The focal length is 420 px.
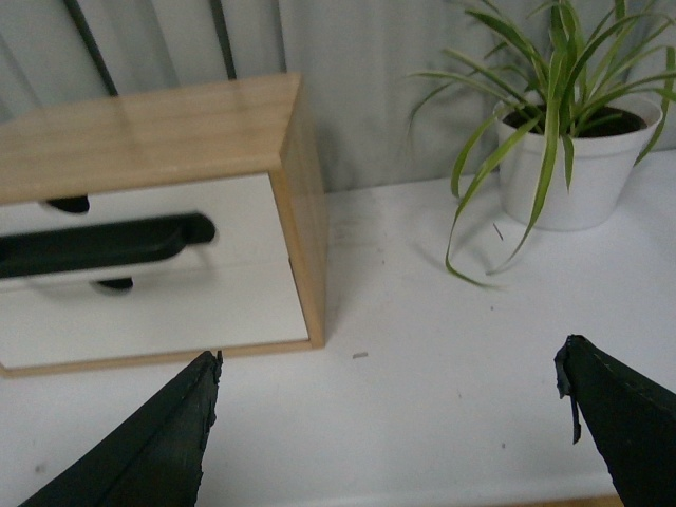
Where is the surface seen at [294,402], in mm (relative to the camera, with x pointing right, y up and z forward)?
(-40, -131, 380)

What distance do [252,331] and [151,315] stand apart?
0.310 ft

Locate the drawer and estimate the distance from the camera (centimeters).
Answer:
(244, 206), 31.9 centimeters

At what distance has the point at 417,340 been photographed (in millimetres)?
421

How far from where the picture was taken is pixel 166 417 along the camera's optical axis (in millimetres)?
76

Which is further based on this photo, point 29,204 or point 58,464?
point 58,464

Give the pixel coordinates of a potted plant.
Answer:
(576, 158)

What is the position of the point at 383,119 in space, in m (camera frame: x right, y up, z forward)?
(0.066, 0.201, 0.609)

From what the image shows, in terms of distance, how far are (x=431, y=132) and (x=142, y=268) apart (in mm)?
453

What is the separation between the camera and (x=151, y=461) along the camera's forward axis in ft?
0.234

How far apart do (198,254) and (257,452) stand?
0.561 feet

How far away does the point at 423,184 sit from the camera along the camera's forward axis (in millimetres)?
680

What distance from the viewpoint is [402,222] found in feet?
1.955

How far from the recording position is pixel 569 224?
0.522m

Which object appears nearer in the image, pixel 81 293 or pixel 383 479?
pixel 383 479

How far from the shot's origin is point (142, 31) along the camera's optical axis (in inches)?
20.28

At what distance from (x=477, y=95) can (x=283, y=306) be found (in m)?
0.420

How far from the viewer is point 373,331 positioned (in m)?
0.438
